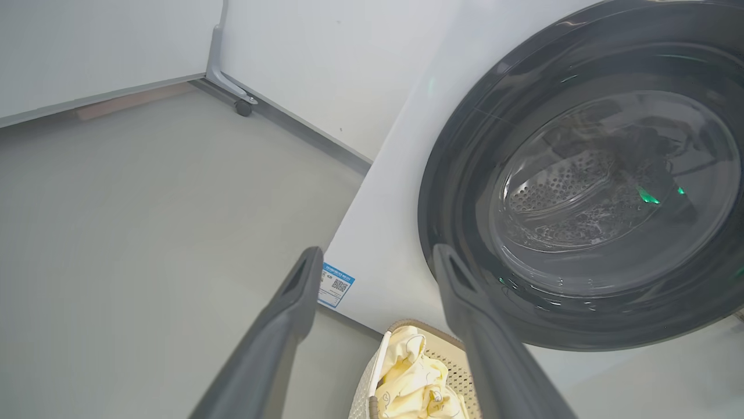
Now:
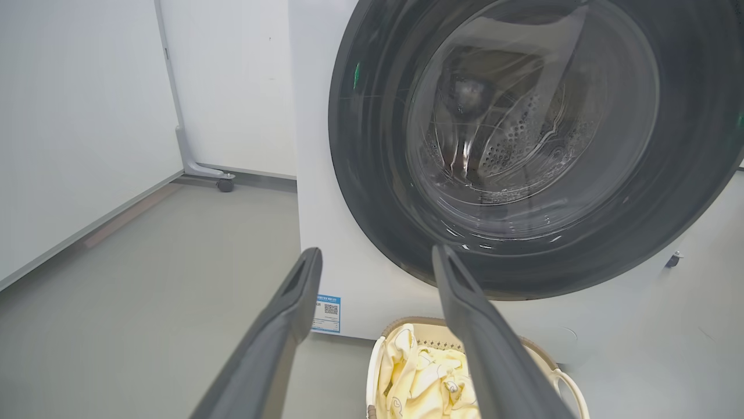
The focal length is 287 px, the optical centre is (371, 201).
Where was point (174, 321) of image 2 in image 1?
[165, 237]
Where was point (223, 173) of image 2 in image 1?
[246, 95]
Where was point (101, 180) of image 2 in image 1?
[119, 53]
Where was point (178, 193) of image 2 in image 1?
[189, 96]
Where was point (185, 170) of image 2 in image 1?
[206, 74]
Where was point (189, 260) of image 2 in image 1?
[191, 176]
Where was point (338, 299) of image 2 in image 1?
[352, 279]
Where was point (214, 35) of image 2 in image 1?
out of view
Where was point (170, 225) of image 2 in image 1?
[177, 130]
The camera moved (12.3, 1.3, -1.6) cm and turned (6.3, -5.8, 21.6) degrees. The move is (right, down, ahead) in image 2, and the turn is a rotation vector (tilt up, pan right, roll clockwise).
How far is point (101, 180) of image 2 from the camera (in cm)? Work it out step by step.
Same point in image 1: (119, 53)
Lens distortion: too large to triangulate
Depth ≈ 70.5 cm
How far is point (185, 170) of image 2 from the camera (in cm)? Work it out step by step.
Same point in image 1: (206, 74)
Lens distortion: small
Corrected for the turn = (206, 74) rotated by (-6.3, 5.8, -21.6) degrees = (220, 173)
Disparity in x = 220 - 185 = 35 px
Pixels from centre = 220 - 371 = -151 px
Depth = (focal length * move right - pixels from centre * move ahead) / disparity = (287 * 12.3 - (-151) * (-1.6)) / 35 = (3530.1 - 241.6) / 35 = 3288.5 / 35 = 94.0 cm
